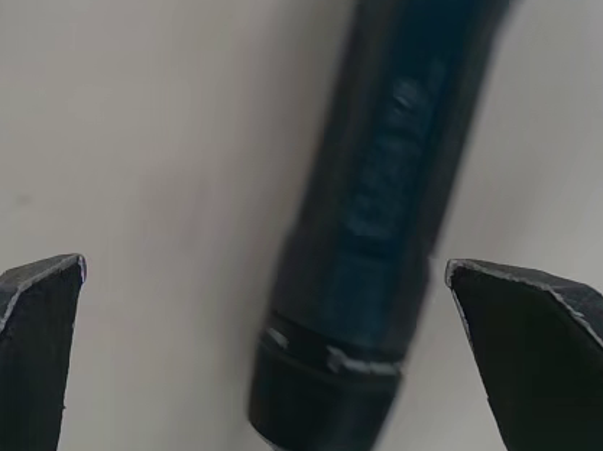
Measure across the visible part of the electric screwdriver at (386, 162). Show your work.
Actual span ≈ 3.3 cm
Edge pixels: (320, 143), (455, 182)
Span in the image = sqrt((455 - 320)^2 + (182 - 143)^2) = 141 px
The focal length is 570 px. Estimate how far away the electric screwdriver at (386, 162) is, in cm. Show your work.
Distance = focal length * actual span / span in the image = 570 * 3.3 / 141 = 13.3 cm
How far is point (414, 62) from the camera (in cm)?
12.3
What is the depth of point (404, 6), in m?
0.123
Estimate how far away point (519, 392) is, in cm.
8.4
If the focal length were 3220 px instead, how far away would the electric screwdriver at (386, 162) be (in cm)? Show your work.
Distance = focal length * actual span / span in the image = 3220 * 3.3 / 141 = 75.4 cm
